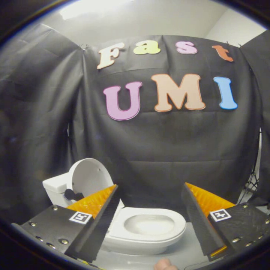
### Estimate the distance that separates the small white plastic toilet @ (x=145, y=228) and the surface at (x=70, y=186).
480 mm.

### How much deeper does the surface at (x=190, y=147) sit in the image than the surface at (x=70, y=186)?
412 mm.

### i need the depth for the small white plastic toilet @ (x=145, y=228)
468 mm.

### Tell me the distance from the viewpoint to the surface at (x=219, y=93).
686 mm.

### Please report the distance between the lens and the surface at (x=213, y=173).
673 mm.

### If I'm looking through this camera, how far away is the surface at (x=136, y=80)?
843 mm.

### Camera-to-surface at (x=176, y=119) range?
769 mm.

